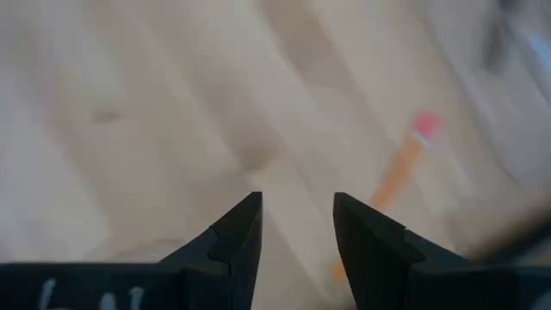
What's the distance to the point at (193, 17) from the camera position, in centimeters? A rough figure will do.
27 cm
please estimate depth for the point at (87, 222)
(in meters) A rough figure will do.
0.28 m
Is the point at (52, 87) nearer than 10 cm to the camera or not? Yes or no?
no
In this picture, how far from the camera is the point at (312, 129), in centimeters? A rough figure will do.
28 cm
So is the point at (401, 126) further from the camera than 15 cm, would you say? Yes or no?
yes
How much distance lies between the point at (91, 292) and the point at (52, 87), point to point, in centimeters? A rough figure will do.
31 cm
